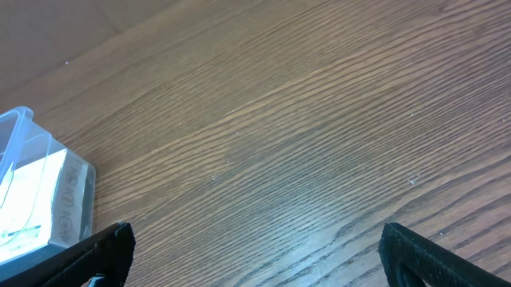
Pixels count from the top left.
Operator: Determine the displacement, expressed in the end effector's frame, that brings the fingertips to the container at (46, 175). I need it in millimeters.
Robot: Left: 215 millimetres, down: 70 millimetres, forward: 154 millimetres
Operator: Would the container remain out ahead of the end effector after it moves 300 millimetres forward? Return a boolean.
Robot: False
